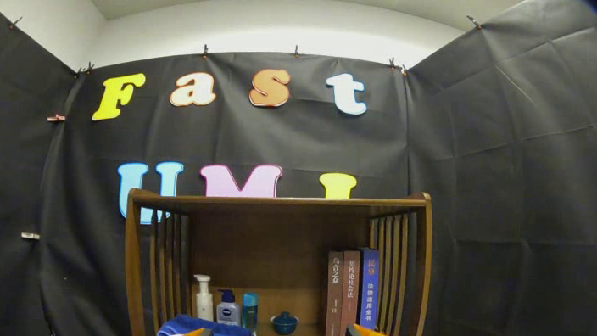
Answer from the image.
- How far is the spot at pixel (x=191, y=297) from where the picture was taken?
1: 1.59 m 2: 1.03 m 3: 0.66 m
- 3
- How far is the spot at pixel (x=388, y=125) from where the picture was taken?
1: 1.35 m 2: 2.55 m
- 1
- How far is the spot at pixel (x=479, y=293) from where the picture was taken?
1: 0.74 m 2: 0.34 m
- 1
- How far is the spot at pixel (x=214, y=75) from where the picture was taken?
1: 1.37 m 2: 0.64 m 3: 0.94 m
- 1
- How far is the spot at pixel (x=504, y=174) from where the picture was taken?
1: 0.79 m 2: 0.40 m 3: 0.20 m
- 1
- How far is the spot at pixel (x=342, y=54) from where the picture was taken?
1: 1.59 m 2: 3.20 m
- 1
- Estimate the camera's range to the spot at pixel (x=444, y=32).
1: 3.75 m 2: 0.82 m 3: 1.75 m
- 3
